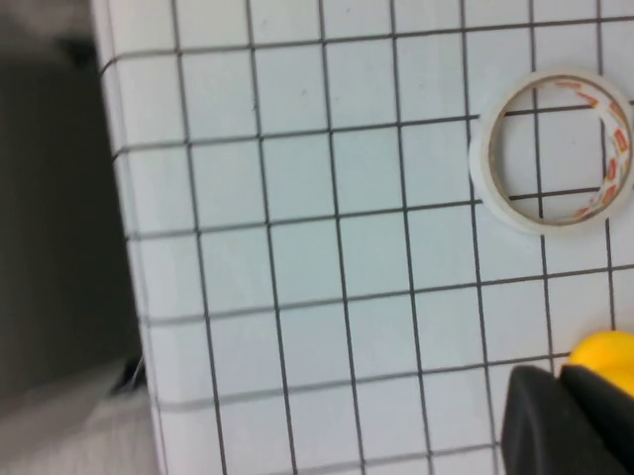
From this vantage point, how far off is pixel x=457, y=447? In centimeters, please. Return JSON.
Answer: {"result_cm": 36.5}
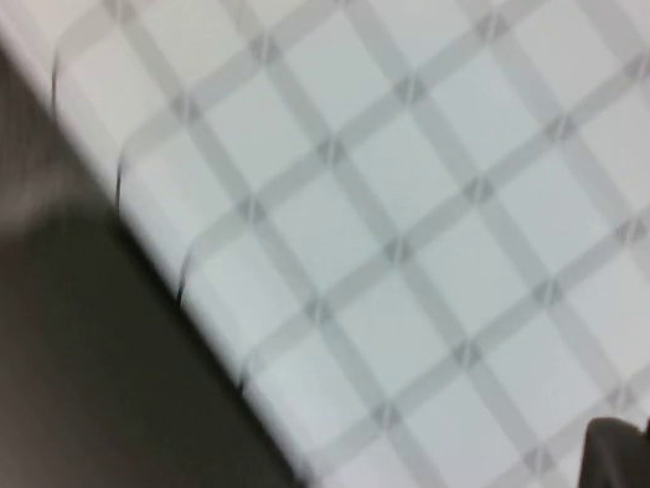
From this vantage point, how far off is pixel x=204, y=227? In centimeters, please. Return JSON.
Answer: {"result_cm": 32.2}
